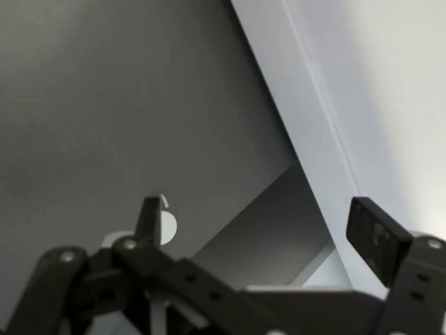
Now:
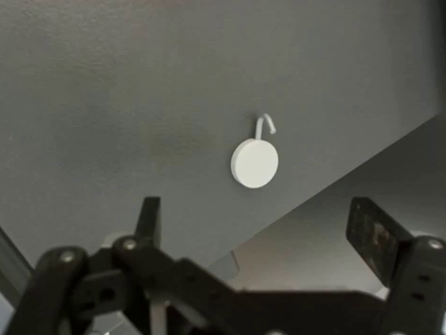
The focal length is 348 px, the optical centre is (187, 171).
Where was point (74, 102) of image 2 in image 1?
[21, 210]
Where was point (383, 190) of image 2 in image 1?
[260, 225]
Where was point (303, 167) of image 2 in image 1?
[195, 221]
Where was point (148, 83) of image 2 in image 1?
[72, 187]
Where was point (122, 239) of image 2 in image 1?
on the gripper
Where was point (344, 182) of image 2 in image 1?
[230, 225]
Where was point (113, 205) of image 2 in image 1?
hidden
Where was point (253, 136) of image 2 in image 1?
hidden
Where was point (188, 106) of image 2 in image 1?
[103, 196]
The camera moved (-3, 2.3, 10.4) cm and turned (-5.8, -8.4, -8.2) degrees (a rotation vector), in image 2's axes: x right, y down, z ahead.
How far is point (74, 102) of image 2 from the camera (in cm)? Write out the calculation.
In image 1: (21, 210)
Lens distortion: small
Without the rotation = (21, 210) rotated by (5.8, 8.4, 8.2) degrees = (79, 154)
Shift in y = 154 − 102 = 52 px
Pixels from centre = 154 − 171 = -17 px
Depth = (focal length × move down − pixels from centre × move ahead) ÷ shift = (348 × 2.3 − (-17) × 10.4) ÷ 52 = (800.4 − (-176.8)) ÷ 52 = 977.2 ÷ 52 = 18.8 cm
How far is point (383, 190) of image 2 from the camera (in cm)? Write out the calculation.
In image 1: (260, 225)
Lens distortion: small
Without the rotation = (260, 225) rotated by (5.8, 8.4, 8.2) degrees = (308, 205)
Shift in x = 308 − 383 = -75 px
Pixels from centre = 308 − 187 = 121 px
Depth = (focal length × move right − pixels from centre × move ahead) ÷ shift = (348 × (-3) − 121 × 10.4) ÷ (-75) = (-1044 − 1258.4) ÷ (-75) = -2302.4 ÷ (-75) = 30.7 cm
